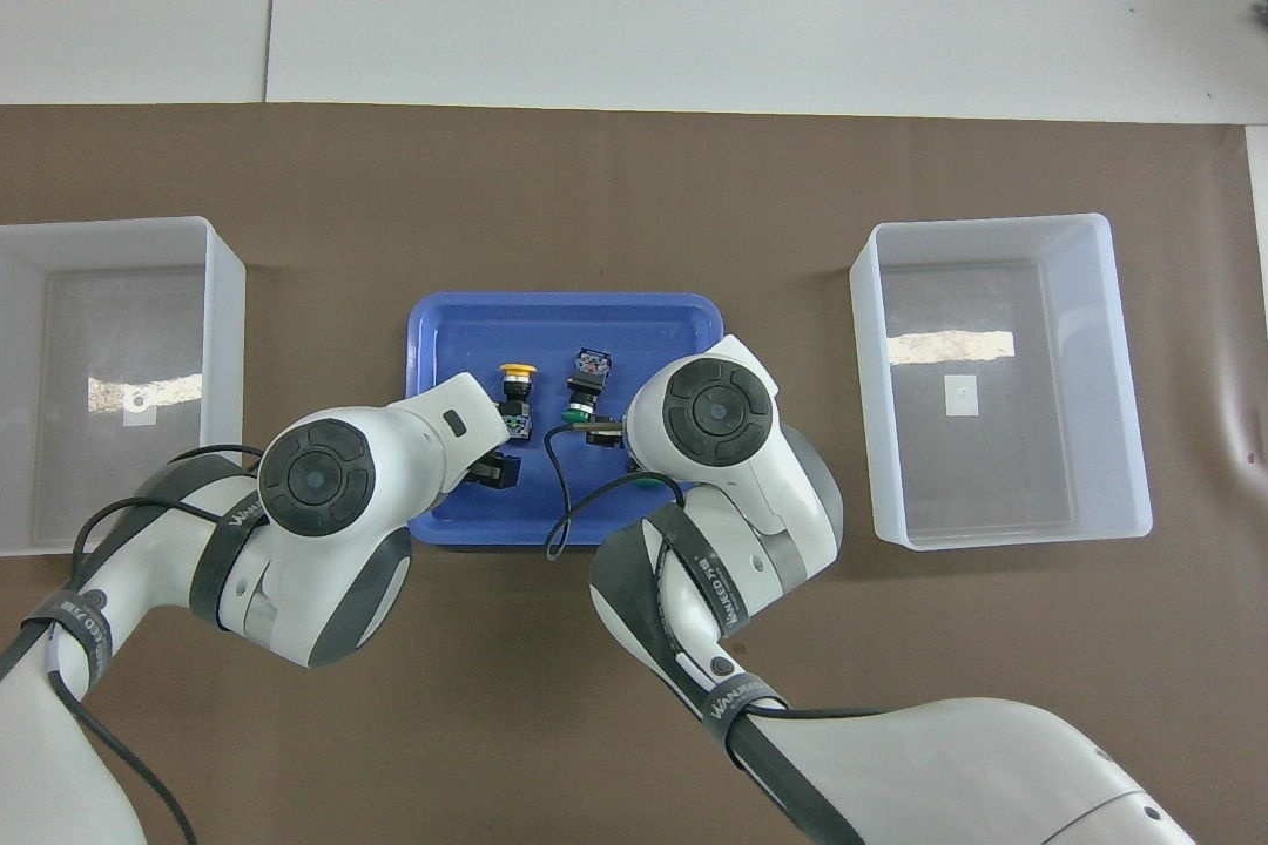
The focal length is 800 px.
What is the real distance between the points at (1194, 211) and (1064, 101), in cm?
19.4
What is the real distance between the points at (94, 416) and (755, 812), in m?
0.815
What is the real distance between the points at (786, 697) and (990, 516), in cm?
29.3
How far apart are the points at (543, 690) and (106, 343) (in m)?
0.611
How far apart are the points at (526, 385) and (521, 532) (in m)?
0.156
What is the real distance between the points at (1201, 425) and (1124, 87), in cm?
40.2
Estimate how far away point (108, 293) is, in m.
0.894
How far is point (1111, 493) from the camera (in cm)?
83.6
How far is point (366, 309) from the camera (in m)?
0.895
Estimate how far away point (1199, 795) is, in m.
0.830
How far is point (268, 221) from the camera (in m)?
0.902
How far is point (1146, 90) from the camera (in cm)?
93.9
